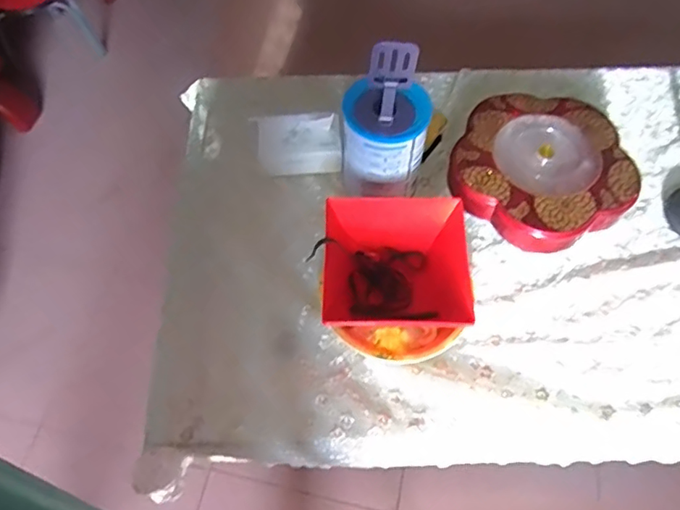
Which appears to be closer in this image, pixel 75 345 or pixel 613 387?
pixel 613 387

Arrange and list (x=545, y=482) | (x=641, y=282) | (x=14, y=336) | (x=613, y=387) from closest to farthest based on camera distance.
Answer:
(x=613, y=387) → (x=641, y=282) → (x=545, y=482) → (x=14, y=336)

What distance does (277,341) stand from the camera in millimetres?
830

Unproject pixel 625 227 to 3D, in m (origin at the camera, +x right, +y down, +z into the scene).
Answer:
(0.472, -0.045, 0.914)

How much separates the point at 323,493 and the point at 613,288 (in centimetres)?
72.5

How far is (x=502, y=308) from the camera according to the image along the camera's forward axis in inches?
33.30

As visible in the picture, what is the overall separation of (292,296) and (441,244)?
0.243m

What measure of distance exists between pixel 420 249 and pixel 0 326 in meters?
1.094

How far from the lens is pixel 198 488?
114.8 centimetres

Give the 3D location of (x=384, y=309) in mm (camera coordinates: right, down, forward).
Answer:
(65, 81, 812)

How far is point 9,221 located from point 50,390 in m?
0.610

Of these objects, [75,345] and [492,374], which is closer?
[492,374]

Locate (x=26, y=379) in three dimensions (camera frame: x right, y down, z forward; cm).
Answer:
(-70.4, 27.9, 122.1)

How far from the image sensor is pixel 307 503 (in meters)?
1.173

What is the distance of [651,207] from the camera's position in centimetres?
93.7

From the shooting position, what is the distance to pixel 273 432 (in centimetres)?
77.6

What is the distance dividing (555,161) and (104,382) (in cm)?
105.6

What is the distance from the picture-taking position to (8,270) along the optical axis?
1451 mm

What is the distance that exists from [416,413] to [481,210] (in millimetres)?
326

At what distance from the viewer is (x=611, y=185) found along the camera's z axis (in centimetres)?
84.2

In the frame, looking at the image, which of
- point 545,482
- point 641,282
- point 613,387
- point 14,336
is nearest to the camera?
point 613,387

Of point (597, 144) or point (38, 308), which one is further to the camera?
point (38, 308)

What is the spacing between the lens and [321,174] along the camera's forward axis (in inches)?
37.38
